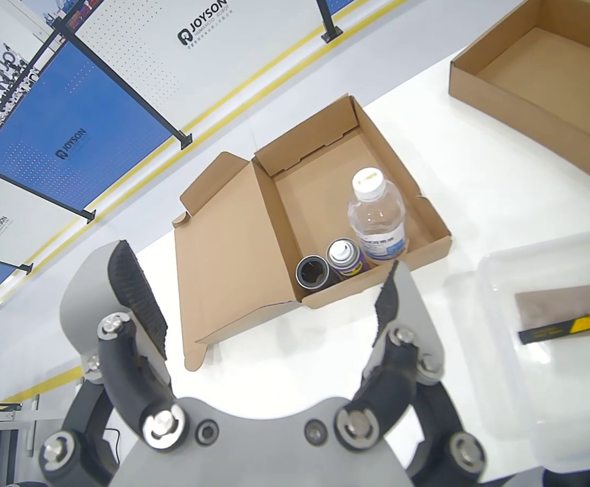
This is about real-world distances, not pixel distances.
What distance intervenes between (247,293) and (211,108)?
7.617 feet

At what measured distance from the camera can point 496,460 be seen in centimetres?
28.0

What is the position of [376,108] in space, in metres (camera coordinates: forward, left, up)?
(0.525, -0.161, 0.268)

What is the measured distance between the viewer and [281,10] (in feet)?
5.942

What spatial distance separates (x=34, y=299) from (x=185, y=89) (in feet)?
9.914

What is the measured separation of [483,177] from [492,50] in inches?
9.23

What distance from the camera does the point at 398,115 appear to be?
49.8 cm

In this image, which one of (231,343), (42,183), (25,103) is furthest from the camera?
(42,183)

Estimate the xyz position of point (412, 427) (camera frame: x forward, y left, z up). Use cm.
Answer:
(32.2, -15.1, -23.5)

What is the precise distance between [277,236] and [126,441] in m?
1.787

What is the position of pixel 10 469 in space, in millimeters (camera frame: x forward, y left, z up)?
(1778, 2658, -2134)

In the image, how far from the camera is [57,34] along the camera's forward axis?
1442mm

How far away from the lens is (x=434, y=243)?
32.8cm

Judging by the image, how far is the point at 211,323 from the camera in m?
0.455

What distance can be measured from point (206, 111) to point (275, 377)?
2.431 meters

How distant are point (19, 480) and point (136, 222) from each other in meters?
2.641

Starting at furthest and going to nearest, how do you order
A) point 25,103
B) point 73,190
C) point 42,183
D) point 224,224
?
point 73,190
point 42,183
point 25,103
point 224,224

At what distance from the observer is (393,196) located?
283mm

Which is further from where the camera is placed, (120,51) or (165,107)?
(165,107)

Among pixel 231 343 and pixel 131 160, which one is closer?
pixel 231 343

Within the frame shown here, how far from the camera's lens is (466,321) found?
0.343m

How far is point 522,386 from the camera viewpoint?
11.68 inches
